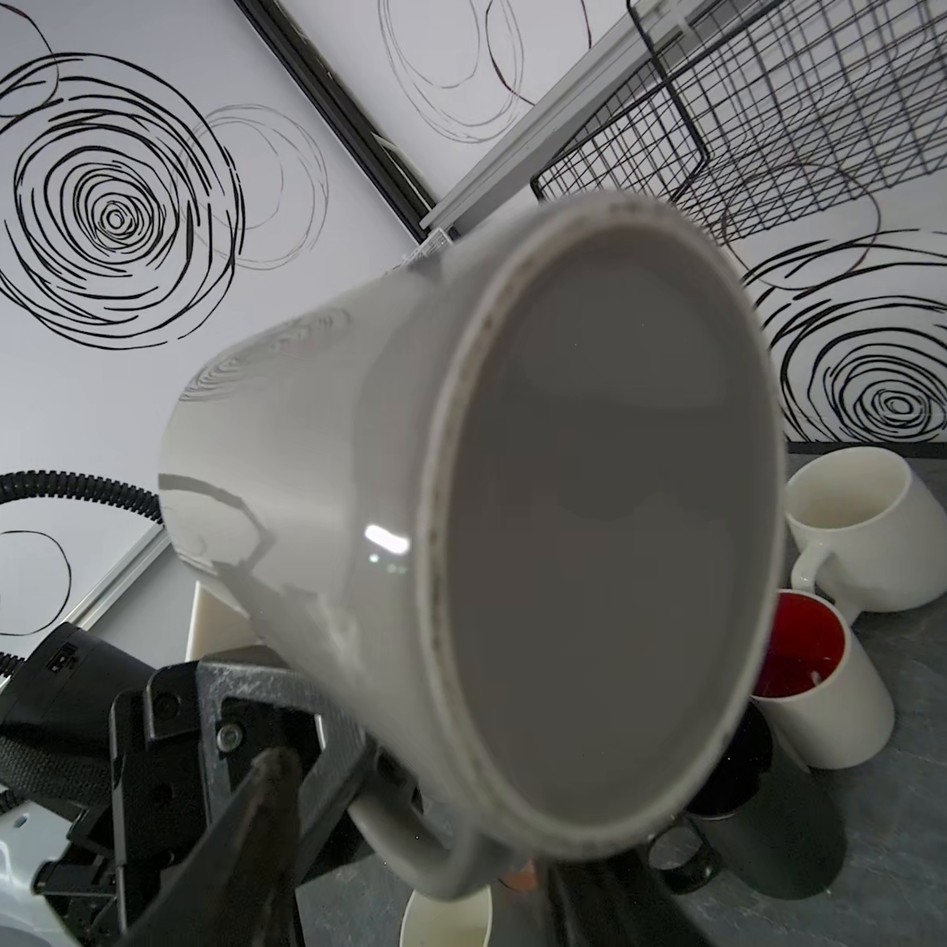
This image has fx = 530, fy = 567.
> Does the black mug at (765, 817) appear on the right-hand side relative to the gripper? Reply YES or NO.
YES
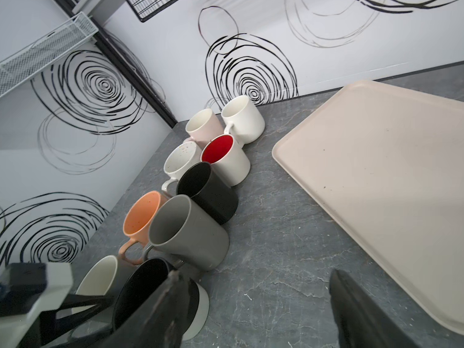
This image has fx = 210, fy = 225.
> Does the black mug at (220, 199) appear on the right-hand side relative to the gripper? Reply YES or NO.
NO
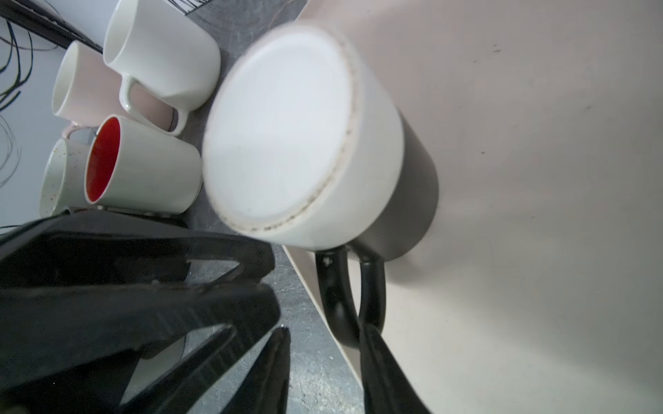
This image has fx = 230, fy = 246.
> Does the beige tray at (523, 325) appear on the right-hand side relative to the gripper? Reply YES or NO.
YES
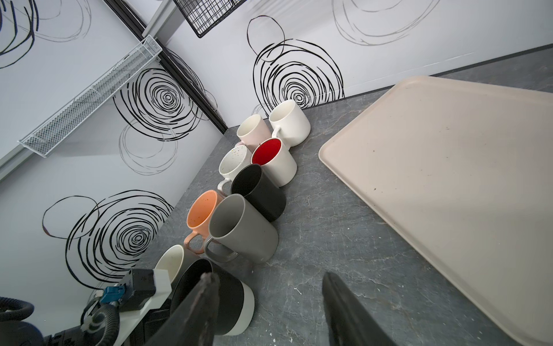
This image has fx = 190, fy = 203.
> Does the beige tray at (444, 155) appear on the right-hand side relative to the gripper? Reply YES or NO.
YES
